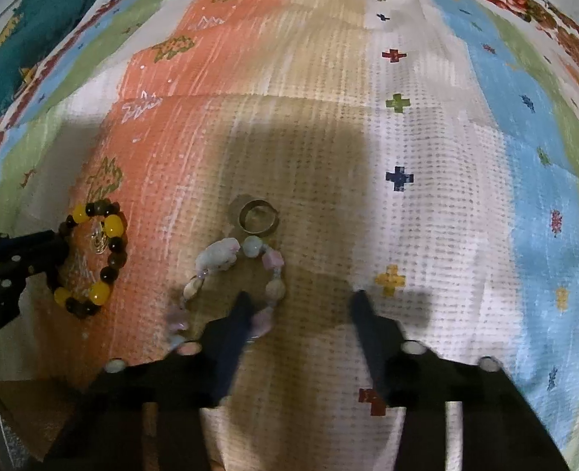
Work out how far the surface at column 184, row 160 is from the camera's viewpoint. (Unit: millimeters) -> about 144 millimeters
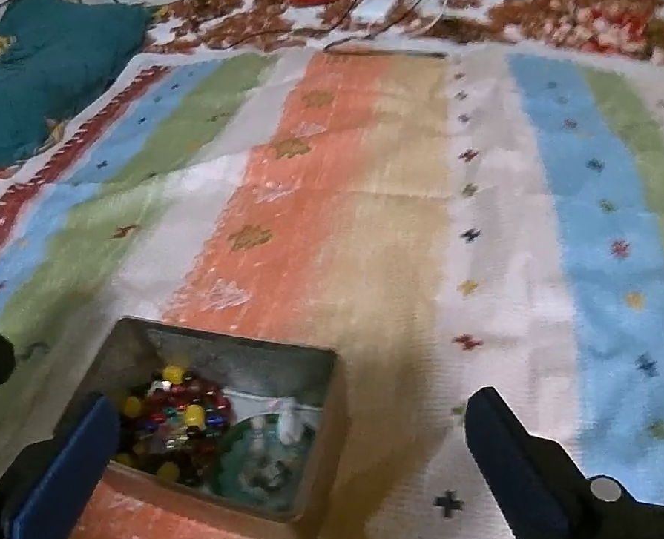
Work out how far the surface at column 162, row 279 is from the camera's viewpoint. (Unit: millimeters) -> about 371 millimeters
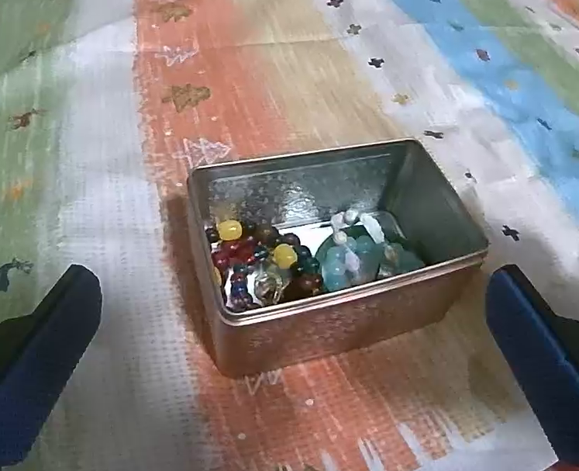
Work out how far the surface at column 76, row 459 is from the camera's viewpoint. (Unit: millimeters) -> about 199 millimeters
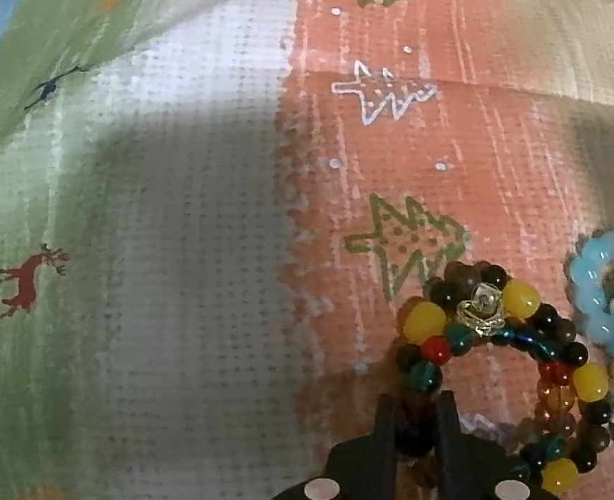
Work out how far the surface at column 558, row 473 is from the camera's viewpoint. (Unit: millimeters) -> about 109 millimeters
